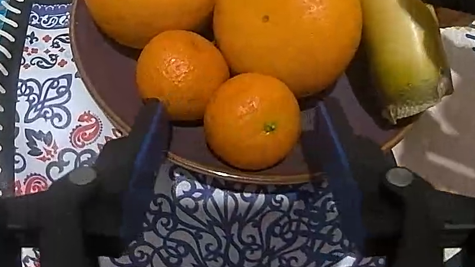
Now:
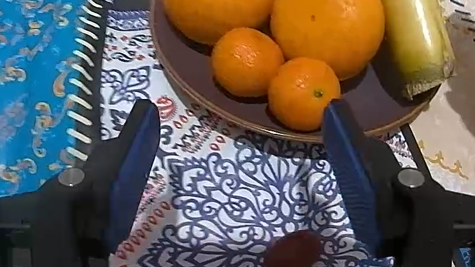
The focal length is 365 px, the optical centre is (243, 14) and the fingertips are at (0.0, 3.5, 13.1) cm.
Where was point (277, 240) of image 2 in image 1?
out of view
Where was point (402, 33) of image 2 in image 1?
[385, 38]
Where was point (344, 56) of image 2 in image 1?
[307, 69]
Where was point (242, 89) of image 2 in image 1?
[173, 112]
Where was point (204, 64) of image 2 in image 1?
[129, 76]
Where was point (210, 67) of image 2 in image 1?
[134, 82]
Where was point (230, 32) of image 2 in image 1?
[159, 36]
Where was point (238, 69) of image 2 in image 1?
[164, 88]
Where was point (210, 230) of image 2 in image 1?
out of view
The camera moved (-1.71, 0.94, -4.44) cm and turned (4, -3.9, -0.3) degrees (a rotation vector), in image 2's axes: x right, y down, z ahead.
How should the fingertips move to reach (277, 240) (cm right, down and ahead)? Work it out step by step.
In image 1: out of view, so can't triangulate
Depth ≈ 15.1 cm
Right of the camera ≈ 1.7 cm
Down from the camera ≈ 10.9 cm
From the fingertips = (right, down, depth) − fingertips = (1.7, 10.9, 15.1) − (0.0, 3.5, 13.1) = (1.7, 7.4, 2.0) cm
Between the fingers? no
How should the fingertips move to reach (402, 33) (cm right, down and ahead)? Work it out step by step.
In image 1: (385, 38)
Lens distortion: significant, but it mostly cancels in the depth
Corrected for the turn = (385, 38) rotated by (-4, 3.9, 0.3) degrees = (415, 66)
Shift in y = 66 − 33 = 33 px
Pixels from centre = 66 − 14 = 52 px
Depth = (focal length × move down − pixels from centre × move ahead) / shift = (365 × 0.94 − 52 × (-4.44)) / 33 = (343.1 − (-230.88)) / 33 = 573.98 / 33 = 17.4 cm
Right of the camera ≈ 8.2 cm
Down from the camera ≈ 1.0 cm
From the fingertips = (right, down, depth) − fingertips = (8.2, 1.0, 17.4) − (0.0, 3.5, 13.1) = (8.2, -2.5, 4.3) cm
Between the fingers? no
